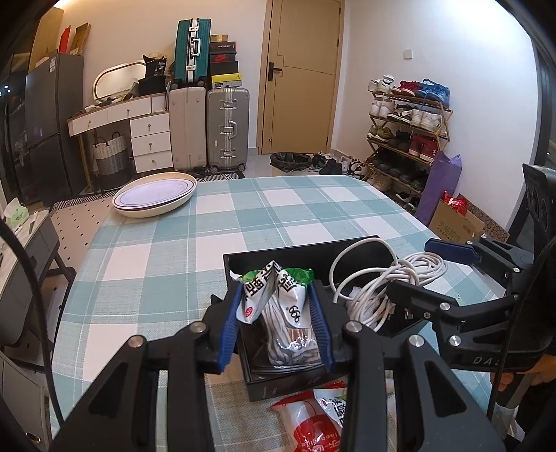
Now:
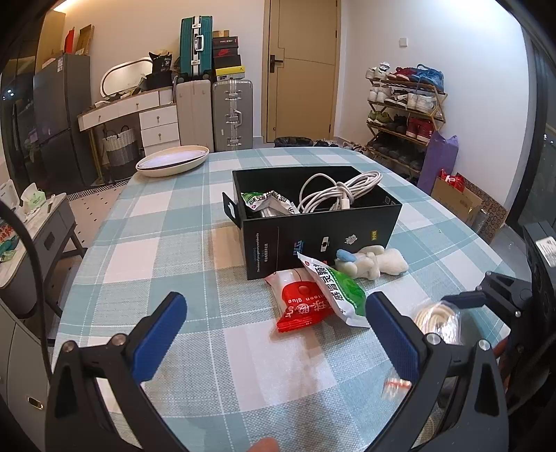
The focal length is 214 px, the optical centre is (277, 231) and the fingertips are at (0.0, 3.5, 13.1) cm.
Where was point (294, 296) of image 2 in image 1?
[309, 437]
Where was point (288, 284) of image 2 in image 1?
[301, 422]
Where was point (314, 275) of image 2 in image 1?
[332, 419]
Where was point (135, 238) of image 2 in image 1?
[110, 320]
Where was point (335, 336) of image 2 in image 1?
out of view
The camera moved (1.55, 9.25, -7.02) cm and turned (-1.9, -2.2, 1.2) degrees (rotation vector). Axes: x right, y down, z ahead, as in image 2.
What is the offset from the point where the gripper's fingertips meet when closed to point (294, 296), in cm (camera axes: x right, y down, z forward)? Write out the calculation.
Same point in image 1: (309, 437)
Lens distortion: too large to triangulate
Depth ≈ 17.4 cm
Right of the camera ≈ 1.5 cm
Down from the camera ≈ 5.5 cm
Offset = (right, down, depth) - fingertips = (1.5, 5.5, 17.4) - (0.0, 3.5, 13.1) = (1.5, 2.0, 4.3) cm
Between the fingers? no
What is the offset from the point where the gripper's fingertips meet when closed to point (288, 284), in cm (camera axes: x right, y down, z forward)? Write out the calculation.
Same point in image 1: (301, 422)
Lens distortion: too large to triangulate
Depth ≈ 18.6 cm
Right of the camera = (x - centre x) * depth / focal length = (288 - 277) * 18.6 / 214 = 1.0 cm
Down from the camera = (y - centre y) * depth / focal length = (284 - 231) * 18.6 / 214 = 4.6 cm
Offset = (right, down, depth) - fingertips = (1.0, 4.6, 18.6) - (0.0, 3.5, 13.1) = (1.0, 1.1, 5.5) cm
Between the fingers? no
